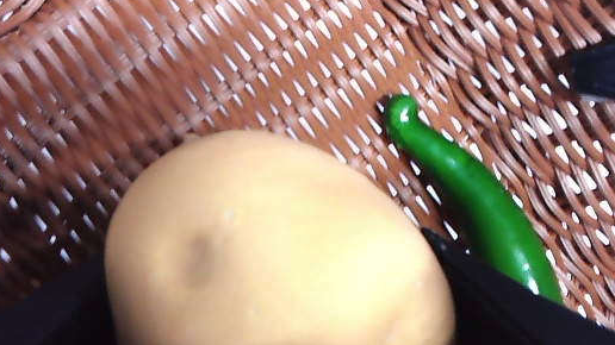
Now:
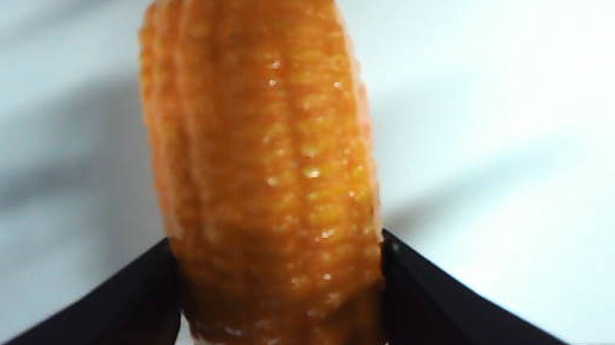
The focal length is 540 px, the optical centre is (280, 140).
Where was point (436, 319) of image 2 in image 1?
on the gripper
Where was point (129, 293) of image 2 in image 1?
on the gripper
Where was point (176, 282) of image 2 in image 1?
on the gripper
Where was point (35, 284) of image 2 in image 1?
out of view
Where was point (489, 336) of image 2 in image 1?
on the gripper
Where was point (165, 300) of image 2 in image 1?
on the gripper
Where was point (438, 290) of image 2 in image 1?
on the gripper
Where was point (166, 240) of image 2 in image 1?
on the gripper
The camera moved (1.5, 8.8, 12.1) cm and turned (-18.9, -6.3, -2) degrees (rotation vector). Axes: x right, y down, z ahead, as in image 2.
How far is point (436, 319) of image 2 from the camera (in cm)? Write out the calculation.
Same point in image 1: it moves with the camera, so can't triangulate
Estimated depth ≈ 9.6 cm
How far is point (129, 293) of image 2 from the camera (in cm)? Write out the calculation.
Same point in image 1: it moves with the camera, so can't triangulate
Estimated depth ≈ 9.8 cm
